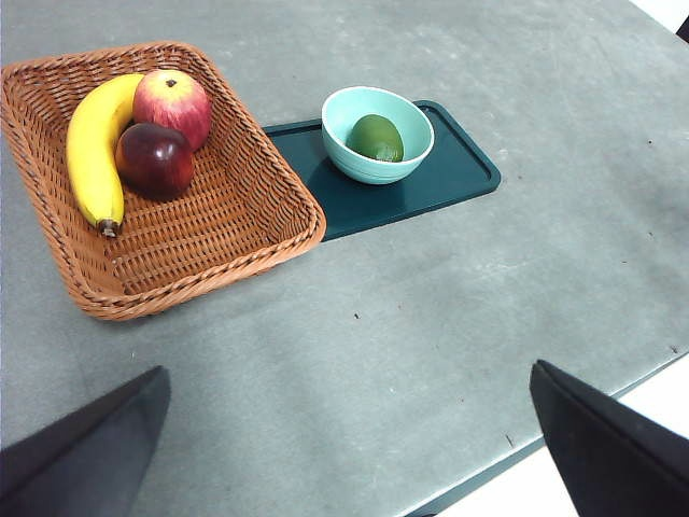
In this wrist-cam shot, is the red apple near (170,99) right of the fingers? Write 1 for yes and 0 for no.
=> 0
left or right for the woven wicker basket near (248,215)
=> Left
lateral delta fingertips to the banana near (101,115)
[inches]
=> Left by 8.7 in
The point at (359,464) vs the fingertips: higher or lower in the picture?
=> Lower
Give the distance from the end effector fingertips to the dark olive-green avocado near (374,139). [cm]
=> ~41.6 cm
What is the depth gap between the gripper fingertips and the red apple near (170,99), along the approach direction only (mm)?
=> ~347 mm
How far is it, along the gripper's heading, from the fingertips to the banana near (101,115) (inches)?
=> ~13.5 in
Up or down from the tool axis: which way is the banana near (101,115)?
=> Up
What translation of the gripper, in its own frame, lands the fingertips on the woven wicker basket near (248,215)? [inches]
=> Left by 3.9 in / down by 2.0 in / forward by 13.3 in
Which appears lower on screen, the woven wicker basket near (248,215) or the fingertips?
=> The fingertips
